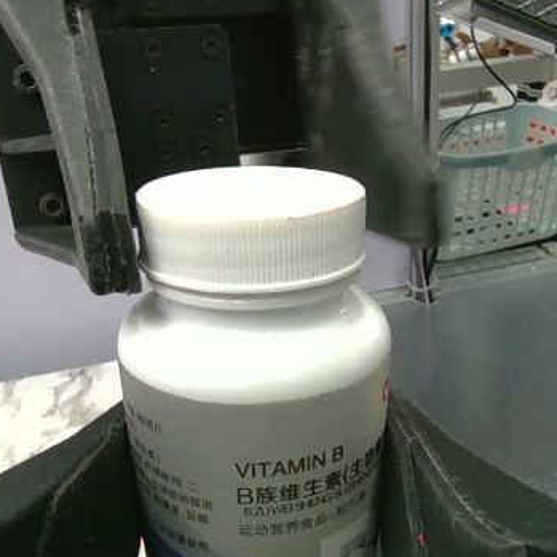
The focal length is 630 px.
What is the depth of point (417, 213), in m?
0.10
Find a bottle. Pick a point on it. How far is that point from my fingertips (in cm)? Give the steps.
Where the fingertips would meet: at (264, 404), depth: about 14.9 cm
Bottle: at (254, 414), depth: about 9.5 cm
Ahead = object depth - fingertip depth = 9.5 - 14.9 = -5.4 cm
Right of the fingertips: about 0.1 cm
Down from the fingertips: about -0.5 cm
Straight-line distance = sqrt(ahead^2 + right^2 + down^2) = sqrt((-5.4)^2 + 0.1^2 + (-0.5)^2) = 5.4 cm
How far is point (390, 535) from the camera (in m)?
0.12
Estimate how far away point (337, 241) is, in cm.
9.5
